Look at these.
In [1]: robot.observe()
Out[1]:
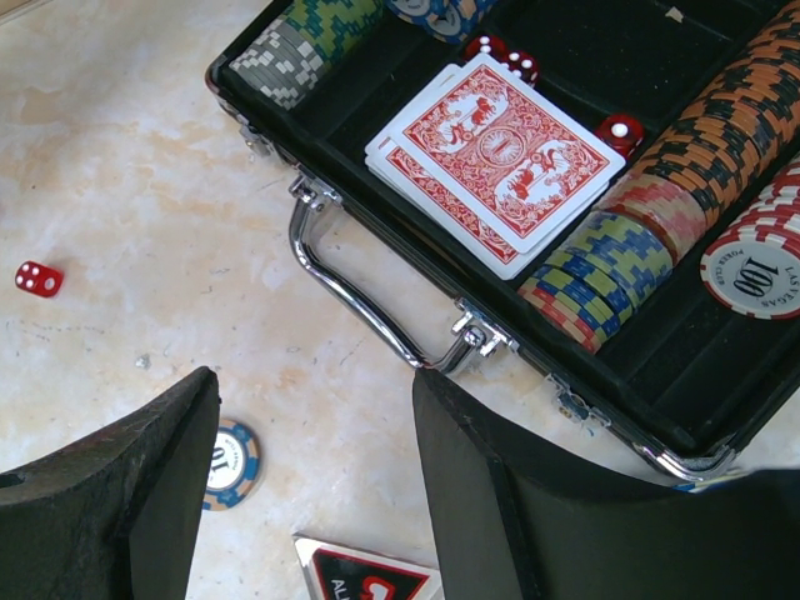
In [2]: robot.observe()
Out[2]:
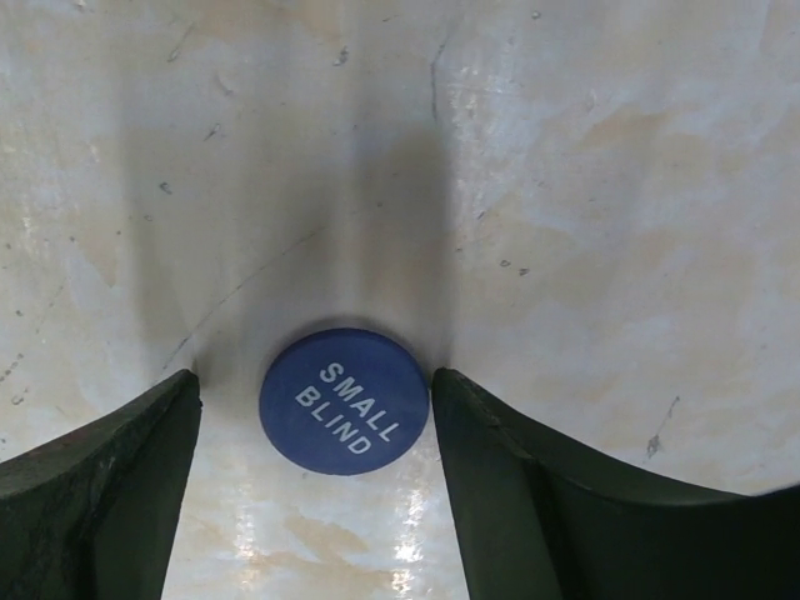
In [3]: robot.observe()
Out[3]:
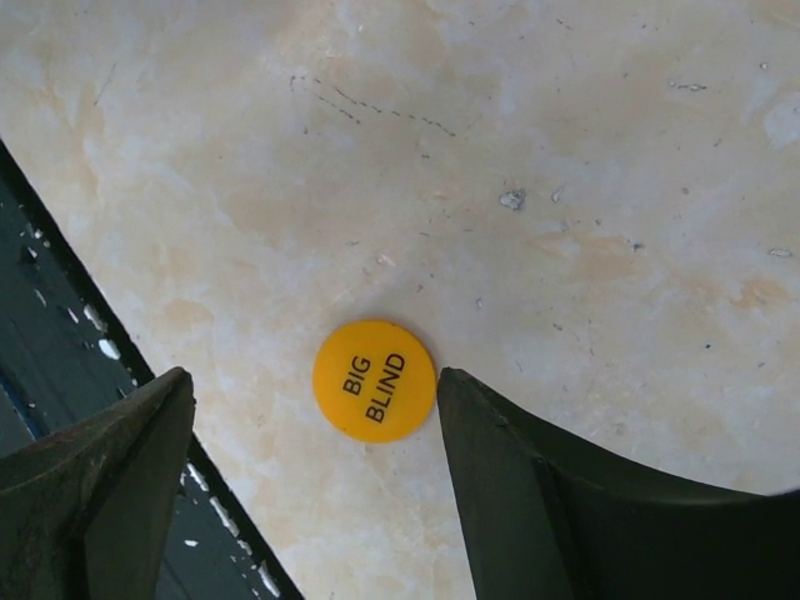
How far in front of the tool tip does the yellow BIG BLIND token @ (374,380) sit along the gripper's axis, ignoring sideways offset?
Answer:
3.2 cm.
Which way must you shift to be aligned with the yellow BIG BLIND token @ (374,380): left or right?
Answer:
Right.
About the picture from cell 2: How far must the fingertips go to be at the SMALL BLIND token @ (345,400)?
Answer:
1.0 cm.
